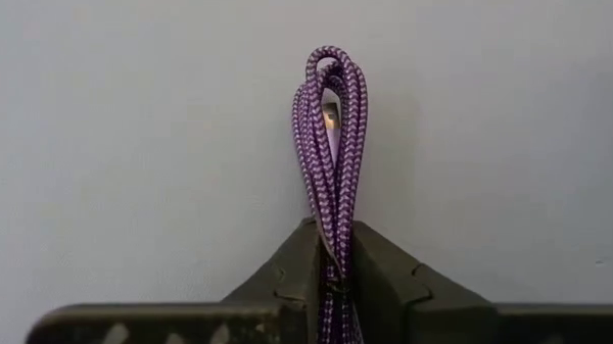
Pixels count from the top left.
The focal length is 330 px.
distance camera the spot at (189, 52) Approximately 14.8 cm
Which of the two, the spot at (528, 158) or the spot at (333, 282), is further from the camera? The spot at (528, 158)
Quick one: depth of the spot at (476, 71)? Approximately 16.2 cm
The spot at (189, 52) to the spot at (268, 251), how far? Approximately 9.6 cm
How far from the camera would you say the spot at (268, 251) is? Approximately 11.5 cm
